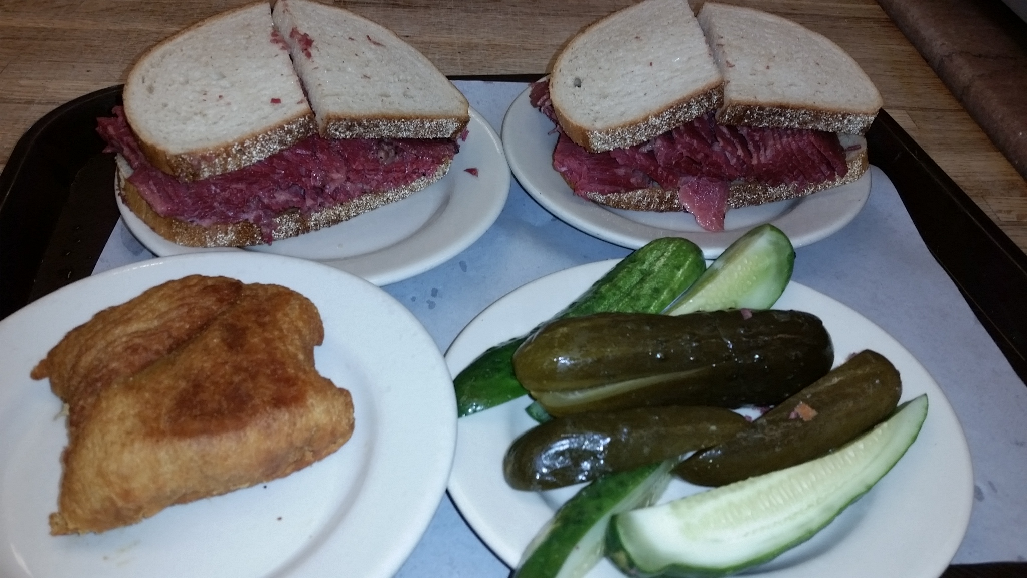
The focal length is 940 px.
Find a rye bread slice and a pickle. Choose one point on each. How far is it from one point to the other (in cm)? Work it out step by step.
Rye bread slice: at (249, 229), depth: about 43.8 cm
Pickle: at (674, 359), depth: about 32.2 cm
Gap across the image: about 18.5 cm
Depth gap = 43.8 - 32.2 = 11.6 cm
Distance = sqrt(gap across the image^2 + depth gap^2) = sqrt(18.5^2 + 11.6^2) = 21.8 cm
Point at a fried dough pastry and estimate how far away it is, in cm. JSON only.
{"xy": [189, 399], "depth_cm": 28.9}
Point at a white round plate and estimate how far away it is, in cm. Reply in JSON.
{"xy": [394, 223], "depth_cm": 45.7}
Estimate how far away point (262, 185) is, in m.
0.436
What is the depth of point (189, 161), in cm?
41.4
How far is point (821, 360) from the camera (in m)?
0.341
